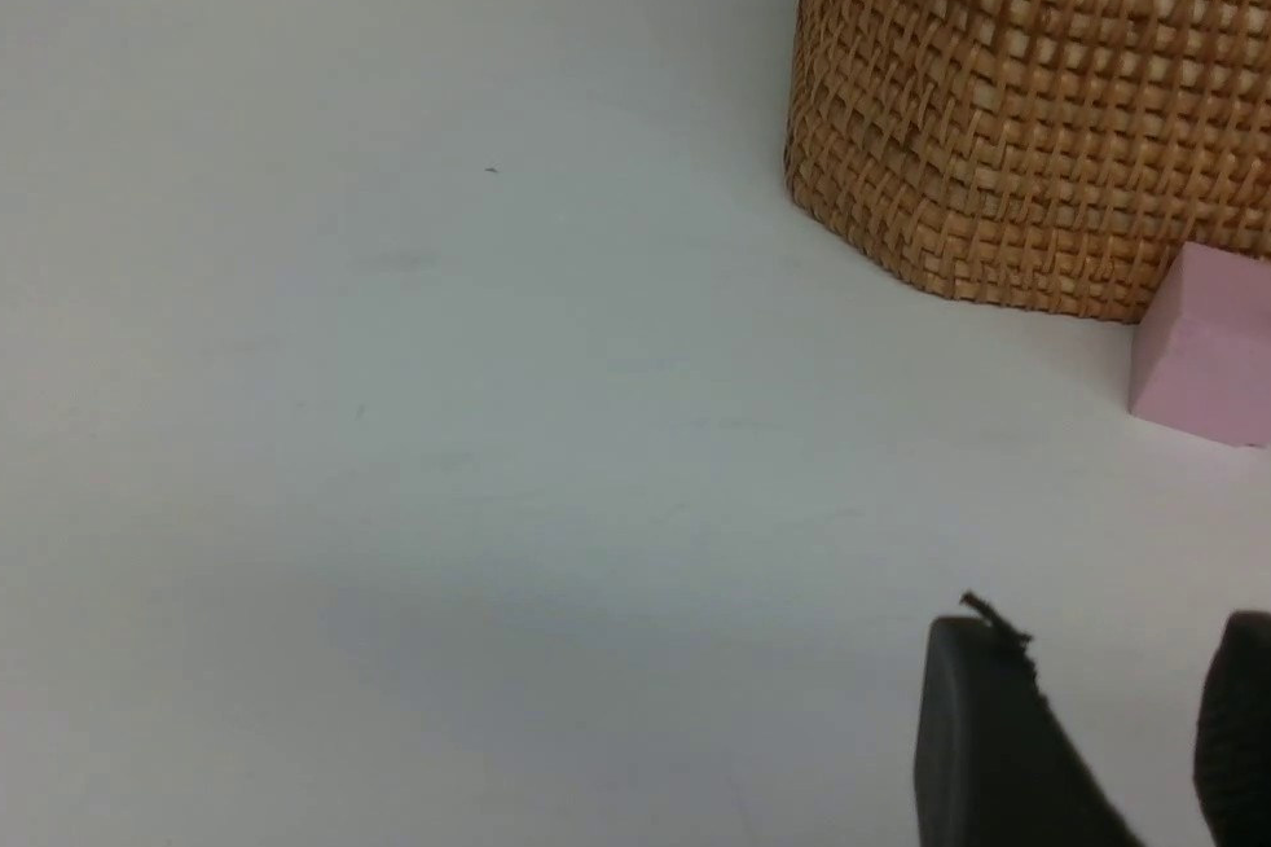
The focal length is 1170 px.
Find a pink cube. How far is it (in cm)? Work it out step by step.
Location: (1226, 346)
Edges: (1203, 435), (1253, 261)
Apparent span = sqrt((1253 - 1203)**2 + (435 - 261)**2) = 181 px
Actual span ~ 4.6 cm
Depth = focal length * actual span / apparent span = 1170 * 4.6 / 181 = 29.7 cm
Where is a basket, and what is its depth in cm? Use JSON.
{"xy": [1094, 93], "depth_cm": 27.9}
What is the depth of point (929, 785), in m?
0.11
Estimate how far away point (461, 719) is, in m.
0.22
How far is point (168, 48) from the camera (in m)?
0.38
